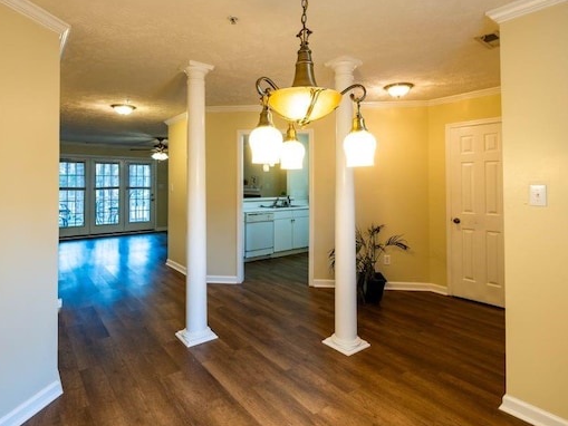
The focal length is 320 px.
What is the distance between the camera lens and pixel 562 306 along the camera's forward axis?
5.74ft

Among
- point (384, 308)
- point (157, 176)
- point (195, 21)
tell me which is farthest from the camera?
point (157, 176)

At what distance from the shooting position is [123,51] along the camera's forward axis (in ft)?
8.31

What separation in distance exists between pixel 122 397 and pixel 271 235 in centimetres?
417

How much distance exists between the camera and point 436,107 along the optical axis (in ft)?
13.0

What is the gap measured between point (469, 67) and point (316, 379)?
2.90m

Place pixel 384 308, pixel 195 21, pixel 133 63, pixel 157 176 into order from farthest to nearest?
pixel 157 176, pixel 384 308, pixel 133 63, pixel 195 21

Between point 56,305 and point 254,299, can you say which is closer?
point 56,305

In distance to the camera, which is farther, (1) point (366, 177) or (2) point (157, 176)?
(2) point (157, 176)

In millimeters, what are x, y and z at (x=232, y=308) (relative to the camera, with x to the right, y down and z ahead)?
(-571, 1058, 3600)

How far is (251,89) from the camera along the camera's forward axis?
355cm

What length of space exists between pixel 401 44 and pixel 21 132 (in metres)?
2.57

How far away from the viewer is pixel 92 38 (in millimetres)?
2305

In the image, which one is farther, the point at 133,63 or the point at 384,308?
the point at 384,308

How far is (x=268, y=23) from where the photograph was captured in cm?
210

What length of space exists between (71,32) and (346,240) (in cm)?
253

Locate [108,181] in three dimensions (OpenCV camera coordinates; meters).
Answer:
(-4.88, -0.88, 8.96)

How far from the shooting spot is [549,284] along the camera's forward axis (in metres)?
1.79

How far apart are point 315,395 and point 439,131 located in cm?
336

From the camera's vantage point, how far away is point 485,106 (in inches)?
142

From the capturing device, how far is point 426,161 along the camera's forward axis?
4.10m

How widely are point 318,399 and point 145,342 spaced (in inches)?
62.8

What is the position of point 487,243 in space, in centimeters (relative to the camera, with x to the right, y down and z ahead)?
(230, 35, 368)
